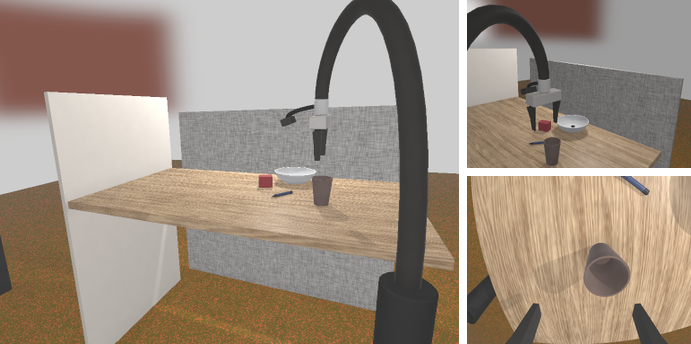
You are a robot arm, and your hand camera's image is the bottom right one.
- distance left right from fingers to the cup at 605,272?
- 1.4 in to the right.
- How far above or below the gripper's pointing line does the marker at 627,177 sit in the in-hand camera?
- 5.8 in up.
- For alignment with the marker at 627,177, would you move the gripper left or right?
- Right.
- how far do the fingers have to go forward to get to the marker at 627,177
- 6.2 in.
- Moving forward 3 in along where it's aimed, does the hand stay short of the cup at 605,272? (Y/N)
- Y.
